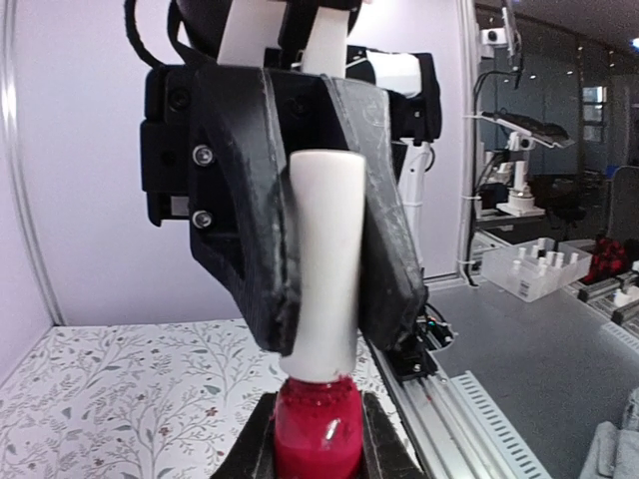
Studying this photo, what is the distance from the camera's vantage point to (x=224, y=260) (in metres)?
0.088

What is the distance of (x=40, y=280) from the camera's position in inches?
24.90

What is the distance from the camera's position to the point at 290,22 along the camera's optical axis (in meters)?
0.104

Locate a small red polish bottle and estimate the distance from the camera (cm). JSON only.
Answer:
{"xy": [318, 434], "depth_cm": 5.9}

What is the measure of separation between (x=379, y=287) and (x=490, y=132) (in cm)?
76.1

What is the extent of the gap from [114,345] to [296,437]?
2.215 feet

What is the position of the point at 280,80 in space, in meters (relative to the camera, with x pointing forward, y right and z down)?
(0.094, -0.011, -0.046)

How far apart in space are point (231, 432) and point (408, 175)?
1.413 ft

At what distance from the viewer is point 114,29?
1.725 ft

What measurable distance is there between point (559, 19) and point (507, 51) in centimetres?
424.1

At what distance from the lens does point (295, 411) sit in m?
0.061

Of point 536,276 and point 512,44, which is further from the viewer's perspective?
point 536,276

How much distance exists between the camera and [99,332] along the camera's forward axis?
0.618 m

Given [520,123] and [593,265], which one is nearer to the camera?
[520,123]

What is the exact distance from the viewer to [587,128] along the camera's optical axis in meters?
3.292

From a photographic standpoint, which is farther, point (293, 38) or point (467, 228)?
point (467, 228)

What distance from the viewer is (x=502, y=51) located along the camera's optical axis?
61.2 cm

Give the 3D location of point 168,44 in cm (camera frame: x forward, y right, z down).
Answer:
(55.2, -28.9, -37.3)
